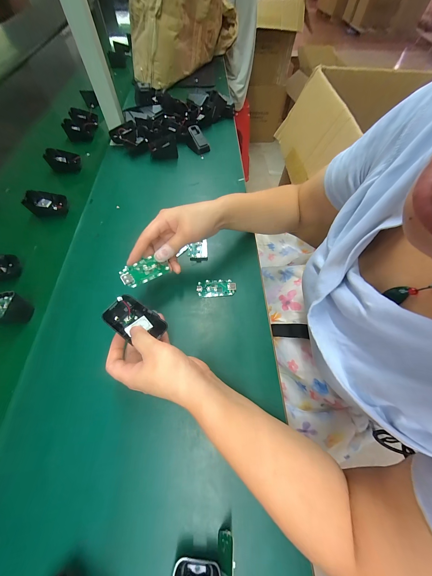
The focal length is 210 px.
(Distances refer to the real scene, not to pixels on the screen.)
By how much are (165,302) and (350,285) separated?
257mm

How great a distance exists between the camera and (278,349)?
0.36 metres

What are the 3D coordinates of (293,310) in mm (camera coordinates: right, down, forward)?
(133, 38, 357)

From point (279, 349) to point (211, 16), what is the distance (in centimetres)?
111.9

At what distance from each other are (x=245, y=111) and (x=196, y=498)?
6.171ft

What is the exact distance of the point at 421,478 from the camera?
0.461 ft

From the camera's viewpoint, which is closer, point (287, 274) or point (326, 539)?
point (326, 539)

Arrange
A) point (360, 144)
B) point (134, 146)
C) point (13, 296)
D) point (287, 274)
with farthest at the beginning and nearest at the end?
point (134, 146) > point (287, 274) > point (13, 296) > point (360, 144)

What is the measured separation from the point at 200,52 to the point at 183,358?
1155 millimetres

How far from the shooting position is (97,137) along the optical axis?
1.898ft

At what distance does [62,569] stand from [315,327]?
1.106 ft

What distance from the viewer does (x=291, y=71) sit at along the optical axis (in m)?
1.92

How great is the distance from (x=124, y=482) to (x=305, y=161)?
0.68m

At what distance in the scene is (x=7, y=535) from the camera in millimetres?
212

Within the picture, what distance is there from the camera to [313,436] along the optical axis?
31.7 centimetres

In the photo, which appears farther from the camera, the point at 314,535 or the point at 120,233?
the point at 120,233

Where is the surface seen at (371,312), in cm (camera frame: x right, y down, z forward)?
(13.1, 2.0, 17.4)

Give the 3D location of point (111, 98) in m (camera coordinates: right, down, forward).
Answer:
(-0.251, -0.457, 0.500)

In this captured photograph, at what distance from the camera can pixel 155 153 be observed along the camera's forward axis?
523 millimetres

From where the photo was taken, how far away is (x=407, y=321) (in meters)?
0.15

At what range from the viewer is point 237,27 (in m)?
0.87

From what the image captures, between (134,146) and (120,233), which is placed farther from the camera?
(134,146)

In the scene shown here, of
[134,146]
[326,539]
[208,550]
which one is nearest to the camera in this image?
[326,539]
